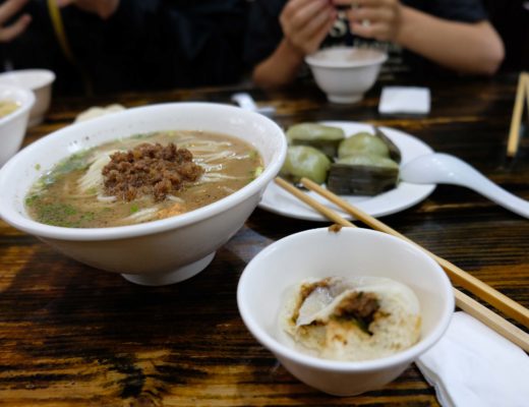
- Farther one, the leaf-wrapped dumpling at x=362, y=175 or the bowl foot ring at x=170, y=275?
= leaf-wrapped dumpling
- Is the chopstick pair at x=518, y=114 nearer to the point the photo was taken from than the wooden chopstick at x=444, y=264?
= no
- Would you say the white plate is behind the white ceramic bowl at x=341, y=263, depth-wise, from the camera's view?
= yes
